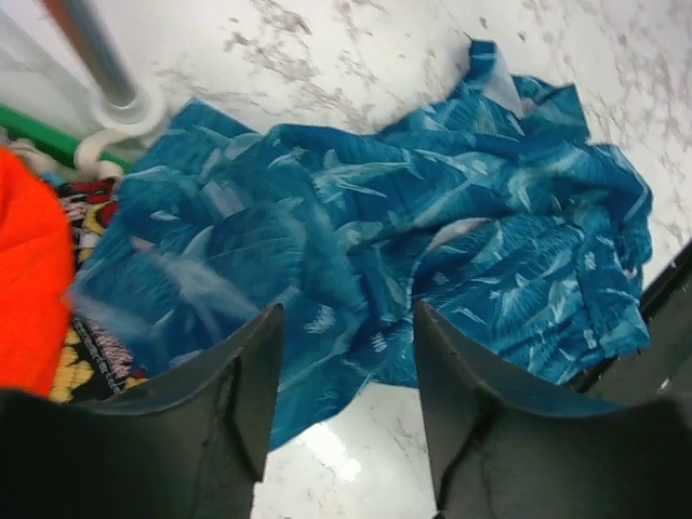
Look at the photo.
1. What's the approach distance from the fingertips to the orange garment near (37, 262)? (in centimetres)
8.1 centimetres
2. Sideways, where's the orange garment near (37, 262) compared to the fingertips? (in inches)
7.4 inches to the left
